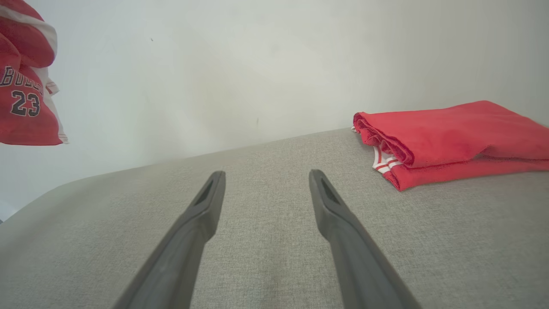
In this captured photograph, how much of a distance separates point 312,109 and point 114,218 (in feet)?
1.48

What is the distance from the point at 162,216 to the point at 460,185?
1.119ft

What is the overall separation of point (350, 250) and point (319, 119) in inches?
19.51

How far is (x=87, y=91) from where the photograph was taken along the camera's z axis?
0.54 meters

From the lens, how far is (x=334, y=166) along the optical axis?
278 millimetres

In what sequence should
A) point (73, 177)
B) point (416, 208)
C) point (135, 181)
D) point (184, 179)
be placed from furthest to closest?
point (73, 177)
point (135, 181)
point (184, 179)
point (416, 208)

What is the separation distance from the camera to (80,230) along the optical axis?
288mm

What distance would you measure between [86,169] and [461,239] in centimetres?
93.1

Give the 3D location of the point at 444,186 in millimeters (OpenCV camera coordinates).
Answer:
(172, 17, 208)

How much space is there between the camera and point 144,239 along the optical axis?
24.1 cm

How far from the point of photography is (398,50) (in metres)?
0.44

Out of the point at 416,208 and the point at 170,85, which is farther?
the point at 170,85

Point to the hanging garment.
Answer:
(25,94)

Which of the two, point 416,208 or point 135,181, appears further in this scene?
point 135,181

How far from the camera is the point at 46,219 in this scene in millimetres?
347

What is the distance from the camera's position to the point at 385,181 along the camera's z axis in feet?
0.76

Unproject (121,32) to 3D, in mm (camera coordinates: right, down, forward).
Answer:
(-352, -313, 463)

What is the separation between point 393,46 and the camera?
0.44 meters
